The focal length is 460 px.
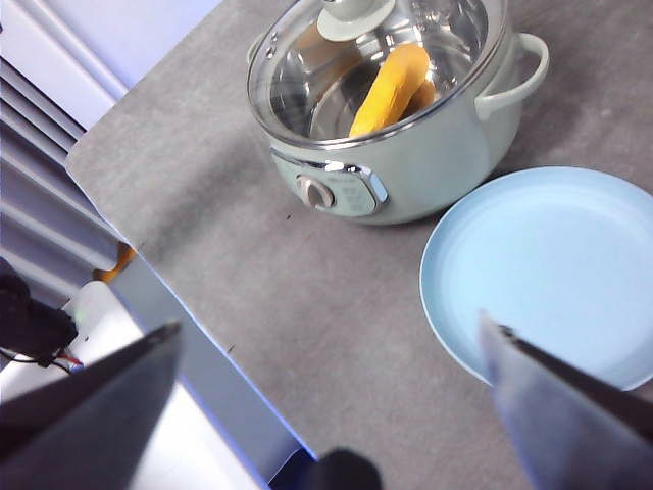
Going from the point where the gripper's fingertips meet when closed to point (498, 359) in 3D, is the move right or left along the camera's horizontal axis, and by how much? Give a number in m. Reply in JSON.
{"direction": "right", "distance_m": 0.043}

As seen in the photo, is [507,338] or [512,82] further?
[512,82]

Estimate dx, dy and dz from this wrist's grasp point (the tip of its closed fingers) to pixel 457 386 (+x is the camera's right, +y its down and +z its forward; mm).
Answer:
(98, 88, 234)

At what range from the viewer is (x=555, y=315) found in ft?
1.191

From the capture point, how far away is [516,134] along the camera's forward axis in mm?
467

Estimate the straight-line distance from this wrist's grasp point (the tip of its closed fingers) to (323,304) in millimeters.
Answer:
319

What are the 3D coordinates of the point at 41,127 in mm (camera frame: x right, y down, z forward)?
(-851, -338, 1338)

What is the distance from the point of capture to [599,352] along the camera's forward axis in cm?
33.9

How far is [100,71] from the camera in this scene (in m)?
1.347

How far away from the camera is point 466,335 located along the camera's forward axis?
14.95 inches

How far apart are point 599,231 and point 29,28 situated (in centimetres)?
141.5

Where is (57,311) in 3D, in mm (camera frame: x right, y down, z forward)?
(-346, 85, 578)

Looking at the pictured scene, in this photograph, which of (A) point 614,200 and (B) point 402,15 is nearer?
(A) point 614,200

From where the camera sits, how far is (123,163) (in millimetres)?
700

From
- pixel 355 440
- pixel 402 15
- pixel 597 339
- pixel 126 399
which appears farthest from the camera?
pixel 402 15

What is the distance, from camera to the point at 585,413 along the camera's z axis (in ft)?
0.290

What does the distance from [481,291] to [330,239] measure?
0.167 metres

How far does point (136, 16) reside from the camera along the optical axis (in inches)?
51.56

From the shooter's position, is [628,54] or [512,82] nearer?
[512,82]

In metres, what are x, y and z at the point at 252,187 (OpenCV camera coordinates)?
(-0.102, -0.070, 0.572)

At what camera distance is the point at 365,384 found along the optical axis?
39.6 centimetres

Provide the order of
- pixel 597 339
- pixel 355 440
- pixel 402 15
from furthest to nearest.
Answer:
pixel 402 15, pixel 355 440, pixel 597 339

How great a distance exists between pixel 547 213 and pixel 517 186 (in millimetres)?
35

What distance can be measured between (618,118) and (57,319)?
0.656m

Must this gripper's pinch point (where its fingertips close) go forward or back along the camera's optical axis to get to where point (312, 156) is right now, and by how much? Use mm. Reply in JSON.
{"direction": "forward", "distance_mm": 253}

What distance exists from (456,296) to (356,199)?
0.121 m

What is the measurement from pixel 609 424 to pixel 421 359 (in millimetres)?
315
